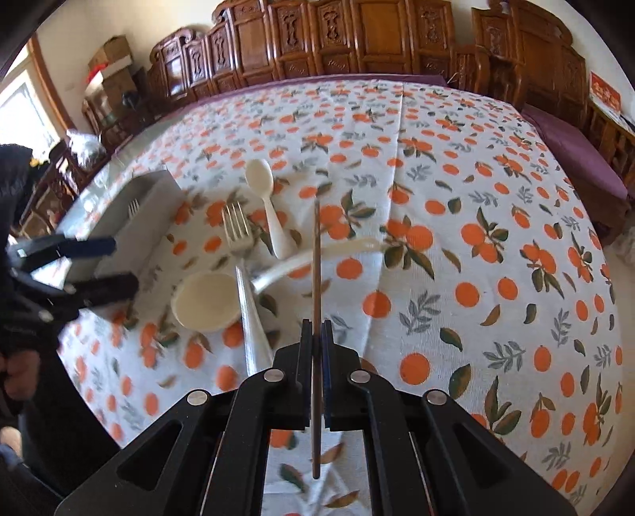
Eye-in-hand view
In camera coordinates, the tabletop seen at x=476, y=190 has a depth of 21.6 cm.
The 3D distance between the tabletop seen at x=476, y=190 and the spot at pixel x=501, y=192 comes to 3.6 cm.
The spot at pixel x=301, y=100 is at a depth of 44.3 cm.
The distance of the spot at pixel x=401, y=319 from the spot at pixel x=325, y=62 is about 131.4 cm.
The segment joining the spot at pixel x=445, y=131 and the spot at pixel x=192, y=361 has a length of 43.0 cm.
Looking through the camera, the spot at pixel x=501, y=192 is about 20.9 cm away.
